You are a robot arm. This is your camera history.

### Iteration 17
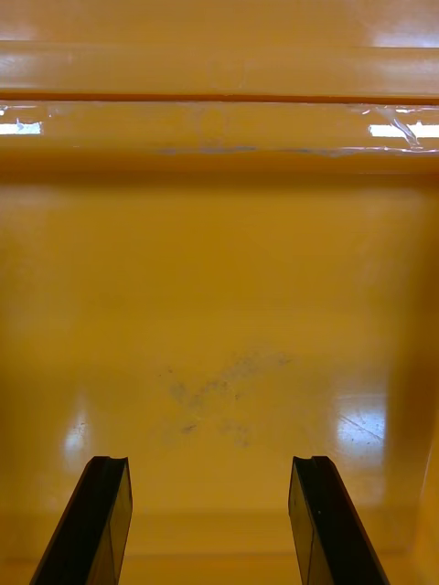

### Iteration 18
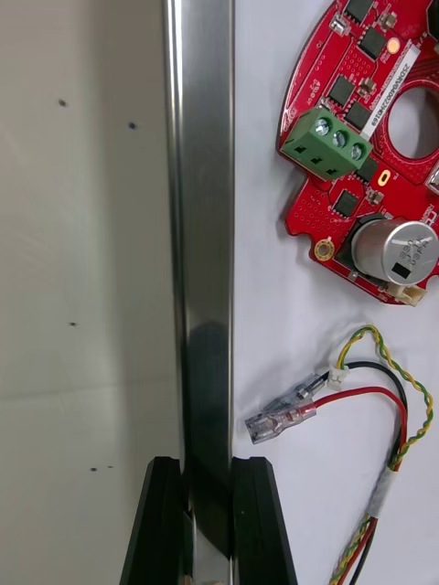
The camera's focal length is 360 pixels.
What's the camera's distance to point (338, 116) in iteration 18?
4.5 inches

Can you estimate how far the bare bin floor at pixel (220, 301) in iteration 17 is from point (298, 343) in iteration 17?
2.1 inches

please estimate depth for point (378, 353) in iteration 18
5.9 inches

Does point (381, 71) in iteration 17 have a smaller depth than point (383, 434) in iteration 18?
yes

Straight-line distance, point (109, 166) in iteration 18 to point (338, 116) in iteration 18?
2.9 inches

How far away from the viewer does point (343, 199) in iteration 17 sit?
7.6 inches

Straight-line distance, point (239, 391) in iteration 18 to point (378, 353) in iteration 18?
2.4 inches

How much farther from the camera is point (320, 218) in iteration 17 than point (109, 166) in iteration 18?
3.6 inches

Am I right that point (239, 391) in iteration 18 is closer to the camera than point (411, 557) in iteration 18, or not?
yes

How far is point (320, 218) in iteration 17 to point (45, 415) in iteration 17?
8.0 inches

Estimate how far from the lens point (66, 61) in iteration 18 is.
3.7 inches

